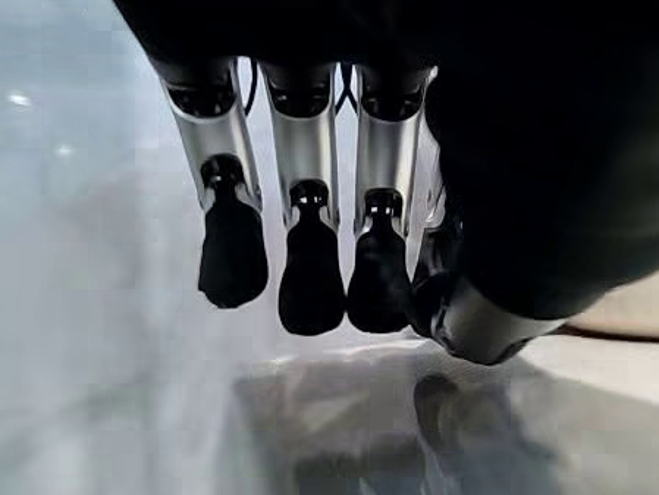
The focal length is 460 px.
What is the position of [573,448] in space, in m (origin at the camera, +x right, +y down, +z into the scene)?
(0.079, 0.065, 0.137)

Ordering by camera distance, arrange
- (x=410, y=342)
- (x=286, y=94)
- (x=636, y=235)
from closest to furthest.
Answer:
(x=636, y=235)
(x=286, y=94)
(x=410, y=342)

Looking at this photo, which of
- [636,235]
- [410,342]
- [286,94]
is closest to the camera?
[636,235]

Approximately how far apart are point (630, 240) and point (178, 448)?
133mm

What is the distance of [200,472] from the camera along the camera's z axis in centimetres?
14.0

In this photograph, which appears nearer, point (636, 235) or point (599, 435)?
point (636, 235)

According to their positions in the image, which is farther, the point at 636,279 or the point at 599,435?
the point at 599,435

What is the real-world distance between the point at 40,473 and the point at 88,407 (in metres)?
0.021

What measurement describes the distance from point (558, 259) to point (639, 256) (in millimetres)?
12

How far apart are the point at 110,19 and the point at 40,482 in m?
0.140

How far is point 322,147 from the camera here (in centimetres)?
13.1

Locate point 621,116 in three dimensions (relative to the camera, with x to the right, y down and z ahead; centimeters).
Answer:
(3.2, -1.4, 5.0)

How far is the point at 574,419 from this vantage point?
0.466 feet

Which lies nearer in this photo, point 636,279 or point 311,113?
point 636,279

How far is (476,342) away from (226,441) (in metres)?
0.087

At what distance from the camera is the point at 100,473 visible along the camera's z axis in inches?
5.36

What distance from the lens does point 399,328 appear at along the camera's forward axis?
0.130 meters

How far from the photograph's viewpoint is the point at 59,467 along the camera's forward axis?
0.135m

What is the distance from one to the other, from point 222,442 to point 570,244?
12.0 cm

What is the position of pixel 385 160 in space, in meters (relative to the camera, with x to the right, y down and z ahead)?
(0.016, -0.024, 0.132)

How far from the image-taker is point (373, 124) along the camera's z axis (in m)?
0.125

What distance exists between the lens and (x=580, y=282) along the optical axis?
0.243 ft

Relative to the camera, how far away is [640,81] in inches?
1.82
